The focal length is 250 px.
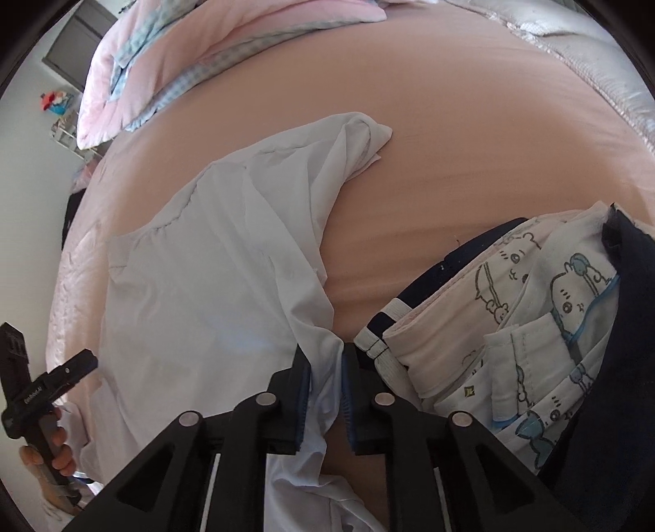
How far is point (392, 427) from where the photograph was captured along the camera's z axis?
62 mm

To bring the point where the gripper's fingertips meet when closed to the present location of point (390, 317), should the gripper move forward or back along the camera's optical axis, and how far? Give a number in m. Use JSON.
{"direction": "back", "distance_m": 0.025}

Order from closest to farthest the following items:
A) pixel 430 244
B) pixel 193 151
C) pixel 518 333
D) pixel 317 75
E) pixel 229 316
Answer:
pixel 518 333, pixel 430 244, pixel 229 316, pixel 317 75, pixel 193 151

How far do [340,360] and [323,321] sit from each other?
21 millimetres

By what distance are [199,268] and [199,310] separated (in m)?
0.030

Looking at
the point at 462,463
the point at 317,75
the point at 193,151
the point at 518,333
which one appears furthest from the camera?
the point at 193,151

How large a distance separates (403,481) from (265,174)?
0.173 m

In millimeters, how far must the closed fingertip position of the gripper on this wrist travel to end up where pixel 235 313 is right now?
58

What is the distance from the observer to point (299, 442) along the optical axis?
0.065 metres

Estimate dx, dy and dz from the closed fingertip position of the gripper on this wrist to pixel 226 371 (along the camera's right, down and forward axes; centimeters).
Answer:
(-6.0, 1.4, 0.5)

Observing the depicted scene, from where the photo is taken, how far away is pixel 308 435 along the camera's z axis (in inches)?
3.87

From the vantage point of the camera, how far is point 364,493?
89 mm

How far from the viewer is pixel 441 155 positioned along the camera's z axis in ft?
0.414

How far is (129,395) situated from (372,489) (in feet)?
0.705

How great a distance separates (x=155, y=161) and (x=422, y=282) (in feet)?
1.378

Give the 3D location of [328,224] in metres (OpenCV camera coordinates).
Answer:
(0.001, -0.034, 0.139)

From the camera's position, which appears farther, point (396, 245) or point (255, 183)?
point (255, 183)

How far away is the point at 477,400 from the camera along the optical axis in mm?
76

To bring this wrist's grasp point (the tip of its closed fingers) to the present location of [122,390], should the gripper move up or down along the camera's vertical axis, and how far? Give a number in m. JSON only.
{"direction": "down", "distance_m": 0.064}

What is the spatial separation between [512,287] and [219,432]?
0.392 ft

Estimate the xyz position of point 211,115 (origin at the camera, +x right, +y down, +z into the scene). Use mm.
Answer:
(-164, -240, 271)

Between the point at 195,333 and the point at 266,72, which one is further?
the point at 266,72

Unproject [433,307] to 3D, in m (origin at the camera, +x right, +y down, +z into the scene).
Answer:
(0.041, 0.009, 0.091)

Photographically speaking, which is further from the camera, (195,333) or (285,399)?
(195,333)

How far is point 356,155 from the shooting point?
0.142 meters

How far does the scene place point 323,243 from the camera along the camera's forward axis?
136 mm

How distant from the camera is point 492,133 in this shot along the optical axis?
0.117m
